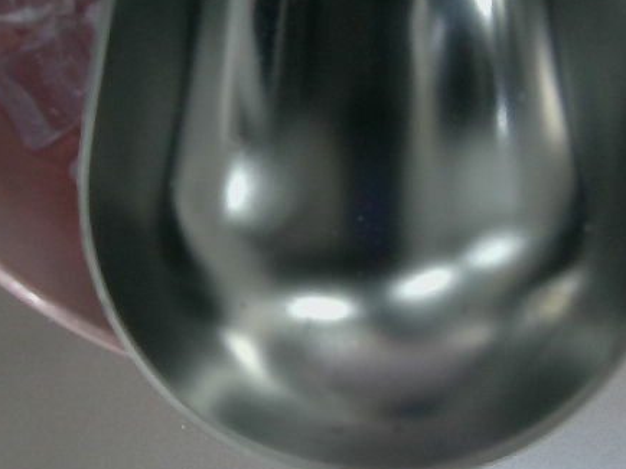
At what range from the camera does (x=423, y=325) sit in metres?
0.12

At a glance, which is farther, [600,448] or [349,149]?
[600,448]

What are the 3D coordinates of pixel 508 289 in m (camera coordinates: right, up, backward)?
(0.036, -0.010, -0.122)

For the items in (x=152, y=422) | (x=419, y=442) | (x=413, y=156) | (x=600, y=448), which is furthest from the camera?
(x=600, y=448)

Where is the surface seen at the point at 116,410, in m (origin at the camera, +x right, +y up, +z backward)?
(-0.075, -0.067, -0.250)

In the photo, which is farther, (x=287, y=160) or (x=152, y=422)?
(x=152, y=422)

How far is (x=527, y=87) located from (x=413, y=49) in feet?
0.08

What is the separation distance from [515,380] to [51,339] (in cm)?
17.7

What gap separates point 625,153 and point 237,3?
0.255 ft

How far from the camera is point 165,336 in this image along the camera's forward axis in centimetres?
11.3

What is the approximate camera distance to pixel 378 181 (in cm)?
13.1

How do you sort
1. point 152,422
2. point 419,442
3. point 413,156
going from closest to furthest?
point 419,442 → point 413,156 → point 152,422

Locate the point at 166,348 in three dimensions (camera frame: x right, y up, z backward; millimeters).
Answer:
(-25, -19, -113)

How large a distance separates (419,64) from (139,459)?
19.6 cm

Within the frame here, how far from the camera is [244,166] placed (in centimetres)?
13.0

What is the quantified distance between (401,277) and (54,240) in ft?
0.24

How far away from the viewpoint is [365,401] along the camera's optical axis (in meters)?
0.12

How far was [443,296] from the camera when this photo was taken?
12.3 centimetres

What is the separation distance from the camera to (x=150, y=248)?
0.389 feet

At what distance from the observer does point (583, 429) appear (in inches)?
11.26

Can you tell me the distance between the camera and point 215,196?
0.13 metres
